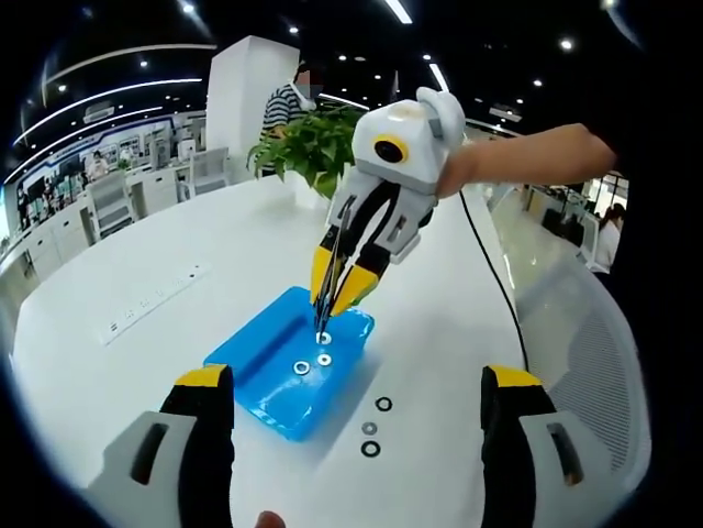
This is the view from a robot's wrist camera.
### Let me know whether the surface at (465, 241) is farther from the camera than 800 millimetres.
no

### What's farther from the viewpoint: the surface at (215, 378) or the surface at (369, 241)?
the surface at (369, 241)

### Range to the surface at (226, 183) in millimeters?
2171 millimetres

### depth of the surface at (554, 231) relative to the surface at (333, 375), how much more
(in millimeters)
3333 millimetres

